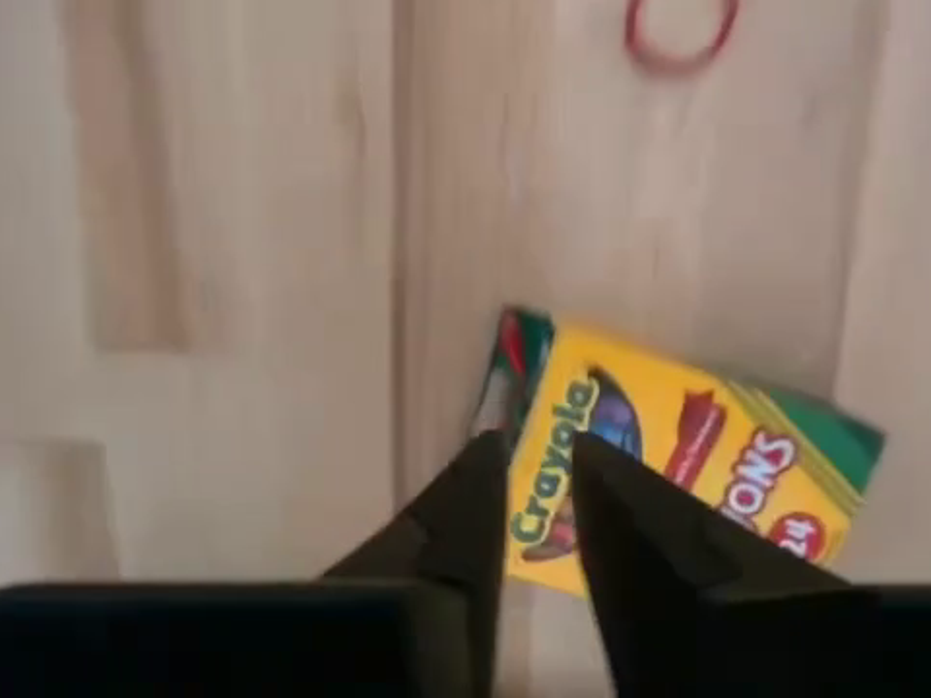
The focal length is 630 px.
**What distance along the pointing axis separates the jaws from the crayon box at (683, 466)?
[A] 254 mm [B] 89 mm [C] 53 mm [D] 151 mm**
C

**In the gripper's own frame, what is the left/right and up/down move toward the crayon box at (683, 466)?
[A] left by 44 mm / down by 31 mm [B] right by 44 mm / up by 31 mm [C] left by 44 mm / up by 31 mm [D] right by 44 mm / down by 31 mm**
D

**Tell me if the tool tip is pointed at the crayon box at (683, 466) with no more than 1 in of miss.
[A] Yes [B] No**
B

